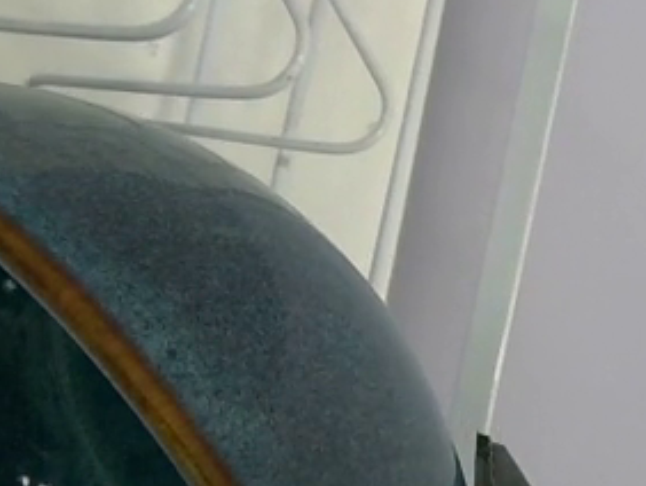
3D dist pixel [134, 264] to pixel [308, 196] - 243 mm
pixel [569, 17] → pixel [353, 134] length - 141 mm
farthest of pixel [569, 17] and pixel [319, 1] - pixel [319, 1]
